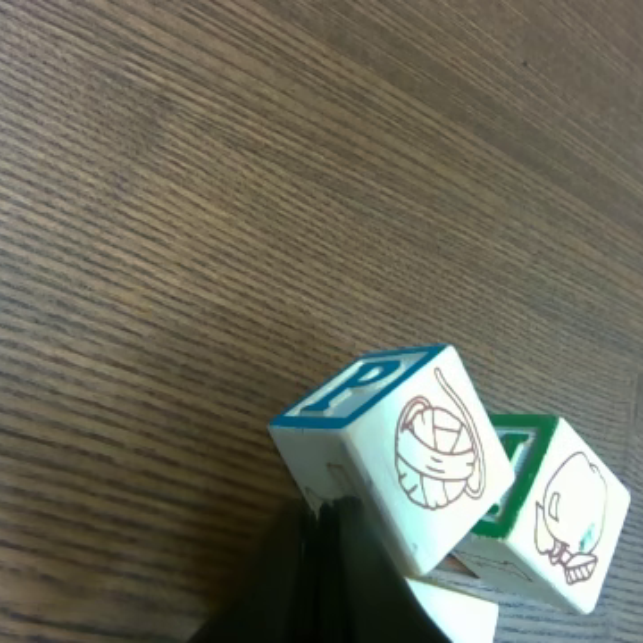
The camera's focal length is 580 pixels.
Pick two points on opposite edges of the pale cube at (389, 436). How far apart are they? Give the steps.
True span ~ 3.9 cm
Opposite edges: (341, 370), (462, 536)
Span in the image = sqrt((462 - 341)**2 + (536 - 370)**2) = 205 px
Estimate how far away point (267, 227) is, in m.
0.123
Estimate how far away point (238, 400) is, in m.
0.115
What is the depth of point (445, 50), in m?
0.157
